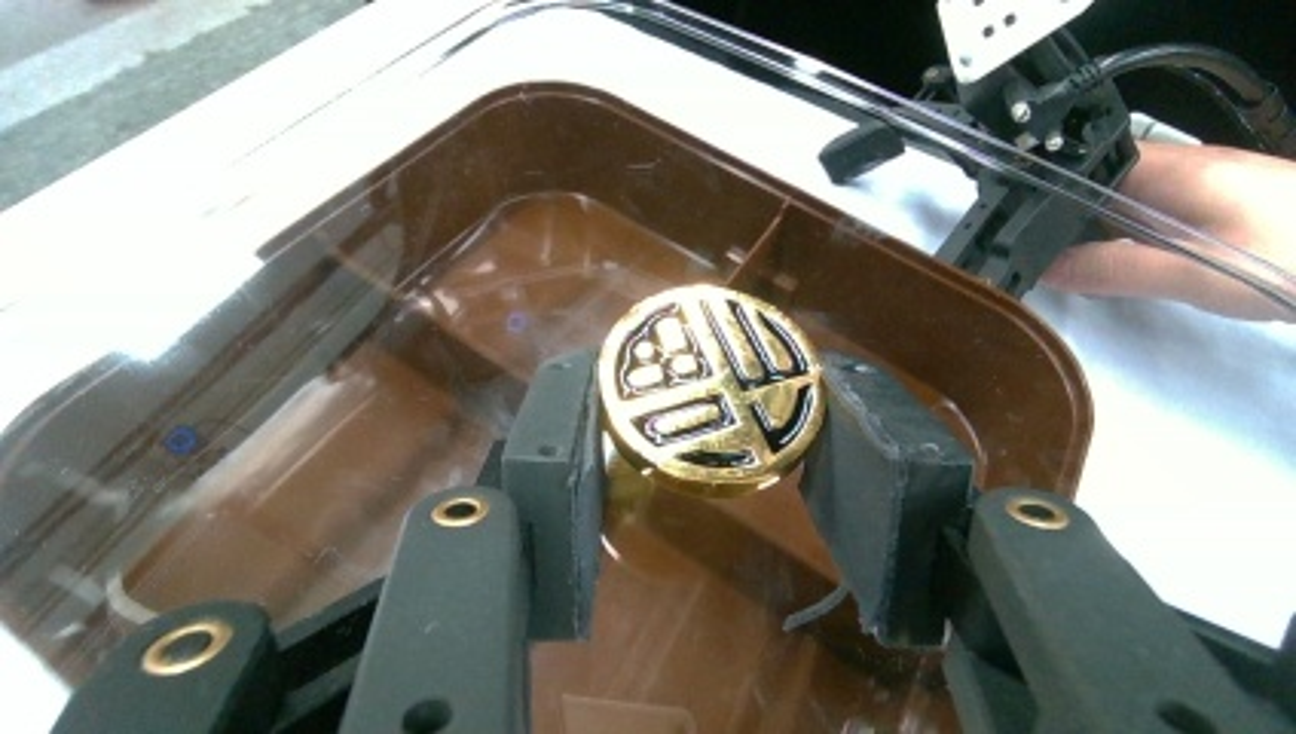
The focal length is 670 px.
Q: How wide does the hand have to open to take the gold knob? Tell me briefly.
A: 0.034m wide.
